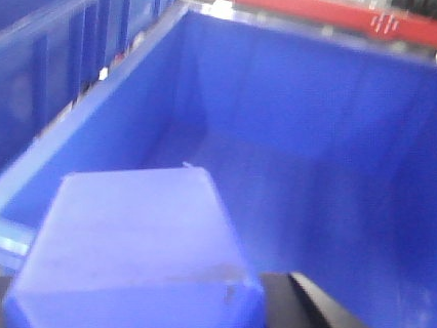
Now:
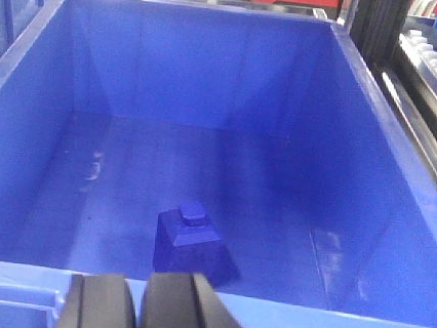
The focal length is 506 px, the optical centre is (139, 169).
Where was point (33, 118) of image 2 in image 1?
[134, 122]
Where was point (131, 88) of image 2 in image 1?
[231, 107]
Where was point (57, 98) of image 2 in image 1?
[159, 107]
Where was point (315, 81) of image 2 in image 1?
[429, 128]
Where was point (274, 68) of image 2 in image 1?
[385, 108]
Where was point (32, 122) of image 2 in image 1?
[133, 126]
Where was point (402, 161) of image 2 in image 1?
out of view
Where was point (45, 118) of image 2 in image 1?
[145, 124]
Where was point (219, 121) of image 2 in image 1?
[316, 153]
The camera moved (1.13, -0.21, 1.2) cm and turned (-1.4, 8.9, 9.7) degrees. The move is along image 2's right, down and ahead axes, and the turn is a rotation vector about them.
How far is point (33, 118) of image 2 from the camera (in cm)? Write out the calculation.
Same point in image 1: (134, 122)
Lens distortion: small
With the camera's turn undone = (134, 122) rotated by (1.4, -8.9, -9.7) degrees = (46, 117)
Disparity in x = 46 − 33 = 13 px
Pixels from centre = 46 − 139 = -93 px
Depth = (focal length × move right − pixels from centre × move ahead) ÷ disparity = (506 × 1.13 − (-93) × 1.2) ÷ 13 = (571.78 − (-111.6)) ÷ 13 = 683.38 ÷ 13 = 52.6 cm
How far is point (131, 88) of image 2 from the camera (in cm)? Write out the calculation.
Same point in image 1: (231, 107)
Lens distortion: small
With the camera's turn undone = (231, 107) rotated by (1.4, -8.9, -9.7) degrees = (139, 88)
Disparity in x = 139 − 131 = 8 px, too small to triangulate
Estimated depth ≈ 68.8 cm
